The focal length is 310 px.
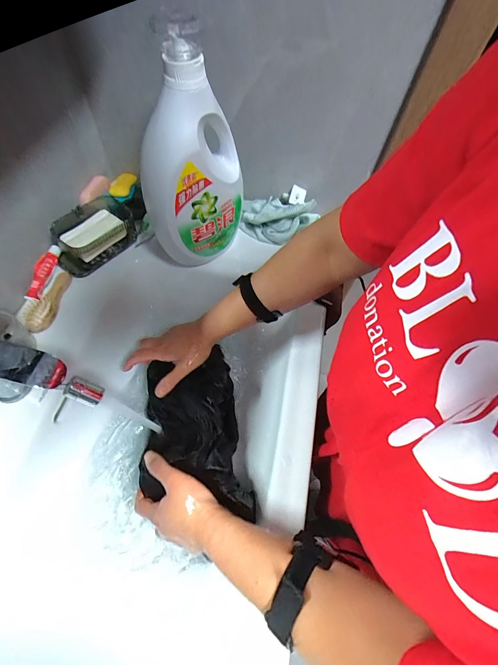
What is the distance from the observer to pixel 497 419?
0.14m

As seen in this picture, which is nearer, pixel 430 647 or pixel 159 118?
pixel 430 647

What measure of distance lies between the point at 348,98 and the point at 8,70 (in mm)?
510

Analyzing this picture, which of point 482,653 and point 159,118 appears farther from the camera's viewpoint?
point 159,118

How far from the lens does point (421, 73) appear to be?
0.44 meters

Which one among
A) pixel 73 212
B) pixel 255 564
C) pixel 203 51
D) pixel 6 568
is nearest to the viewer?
pixel 255 564

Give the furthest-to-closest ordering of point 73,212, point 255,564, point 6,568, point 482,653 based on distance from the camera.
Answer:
1. point 73,212
2. point 6,568
3. point 255,564
4. point 482,653

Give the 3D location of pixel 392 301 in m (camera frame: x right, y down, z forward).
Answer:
(0.104, -0.023, 0.225)

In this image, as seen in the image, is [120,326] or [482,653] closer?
[482,653]

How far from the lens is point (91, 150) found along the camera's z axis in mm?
682

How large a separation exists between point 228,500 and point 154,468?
0.10 metres

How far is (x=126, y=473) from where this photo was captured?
51.1cm

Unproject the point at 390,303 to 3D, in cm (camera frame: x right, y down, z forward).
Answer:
(10.3, -2.1, 22.7)

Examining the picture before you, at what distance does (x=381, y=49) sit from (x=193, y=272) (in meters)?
0.45

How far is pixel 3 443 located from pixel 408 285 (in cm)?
55.8

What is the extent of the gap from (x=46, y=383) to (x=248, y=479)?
1.032 feet

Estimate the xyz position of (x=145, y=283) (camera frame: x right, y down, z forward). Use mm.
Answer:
(-201, -94, 602)

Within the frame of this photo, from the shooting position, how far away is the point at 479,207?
179 millimetres

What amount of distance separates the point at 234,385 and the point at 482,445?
1.565 ft

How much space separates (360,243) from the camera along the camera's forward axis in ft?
0.98

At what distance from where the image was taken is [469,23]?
15.15 inches

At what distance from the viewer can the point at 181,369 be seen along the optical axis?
472 millimetres

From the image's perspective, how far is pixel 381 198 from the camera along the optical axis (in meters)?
0.28
